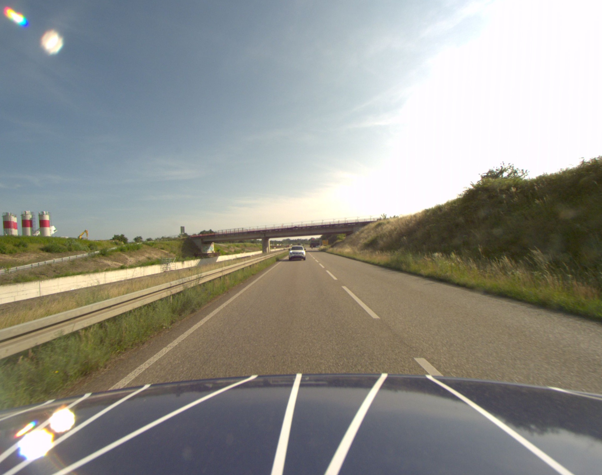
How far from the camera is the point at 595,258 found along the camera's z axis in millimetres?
8338

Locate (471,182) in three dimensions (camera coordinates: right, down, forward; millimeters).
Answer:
(21850, -6999, 32782)

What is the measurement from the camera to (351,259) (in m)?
27.1

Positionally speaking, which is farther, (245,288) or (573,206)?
(573,206)

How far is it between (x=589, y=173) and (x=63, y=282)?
50.6m

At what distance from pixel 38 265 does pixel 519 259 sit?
6408 cm

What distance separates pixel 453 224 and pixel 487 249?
242 inches

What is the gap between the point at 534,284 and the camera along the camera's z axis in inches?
285

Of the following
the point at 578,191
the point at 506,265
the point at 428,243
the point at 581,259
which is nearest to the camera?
the point at 581,259

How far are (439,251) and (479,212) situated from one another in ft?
13.6

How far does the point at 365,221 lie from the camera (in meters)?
65.8

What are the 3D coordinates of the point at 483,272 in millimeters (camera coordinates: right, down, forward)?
(8106, 1571, 11225)

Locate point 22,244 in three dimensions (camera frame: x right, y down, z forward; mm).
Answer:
(-55623, 1385, 49980)

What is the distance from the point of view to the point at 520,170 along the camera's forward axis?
3047cm

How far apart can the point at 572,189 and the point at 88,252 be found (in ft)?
267

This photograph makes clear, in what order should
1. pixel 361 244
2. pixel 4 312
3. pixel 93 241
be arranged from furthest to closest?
pixel 93 241 > pixel 361 244 > pixel 4 312

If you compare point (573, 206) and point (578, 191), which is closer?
point (573, 206)

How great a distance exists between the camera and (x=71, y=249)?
5866 centimetres

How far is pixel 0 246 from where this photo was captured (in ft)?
148

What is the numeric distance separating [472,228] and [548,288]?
11921mm

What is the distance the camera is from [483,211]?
707 inches

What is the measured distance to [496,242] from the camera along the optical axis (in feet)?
45.4
